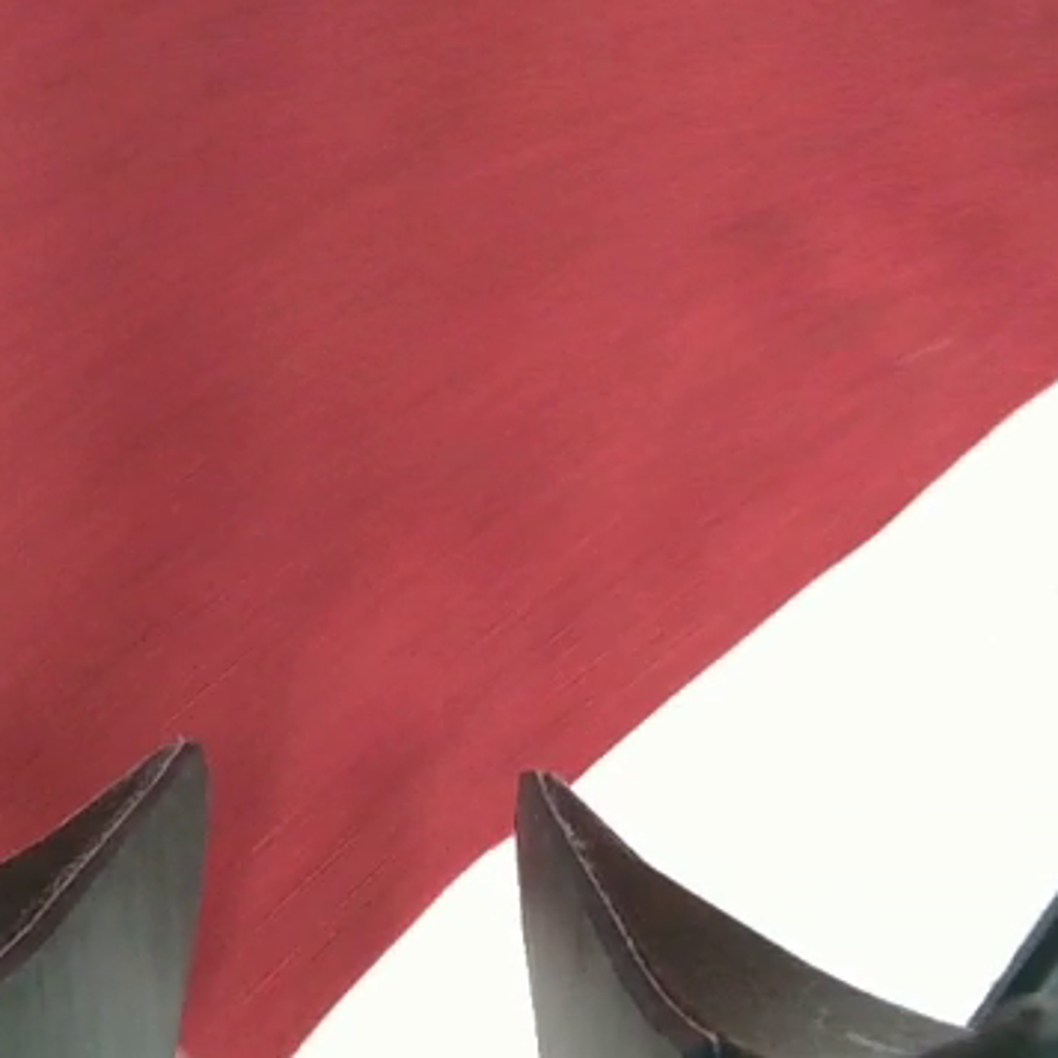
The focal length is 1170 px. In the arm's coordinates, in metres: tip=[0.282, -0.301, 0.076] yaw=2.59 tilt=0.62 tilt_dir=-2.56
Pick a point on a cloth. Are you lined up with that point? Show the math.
Cloth: pixel (331, 355)
Spot straight below the gripper: (277, 668)
Error right in the image ≈ 0.011 m
Error up in the image ≈ 0.051 m
Image right, in the arm's axes = (cos(yaw), sin(yaw)) = (cos(2.59), sin(2.59)) = (-0.852, 0.524)
Image up, in the arm's axes = (-sin(yaw), cos(yaw)) = (-0.524, -0.852)
Move = error right × image right + error up × image up = 0.011 × (-0.852, 0.524) + 0.051 × (-0.524, -0.852) = (-0.036, -0.038) m
Target = tip + move = (0.282, -0.301) + (-0.036, -0.038) = (0.246, -0.339) m
Distance to move = √((-0.036)² + (-0.038)²) = 0.052 m
Lined up (within 0.02 m)? 0.052 ≥ 0.02, so no
